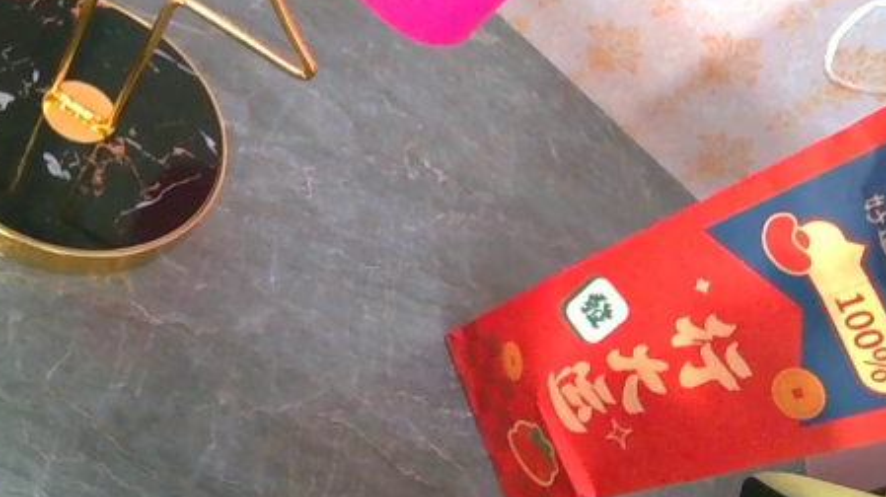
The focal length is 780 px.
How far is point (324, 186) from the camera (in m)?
0.469
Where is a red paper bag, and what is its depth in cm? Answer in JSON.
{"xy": [794, 318], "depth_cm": 30.9}
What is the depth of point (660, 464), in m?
0.358
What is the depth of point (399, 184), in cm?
50.4
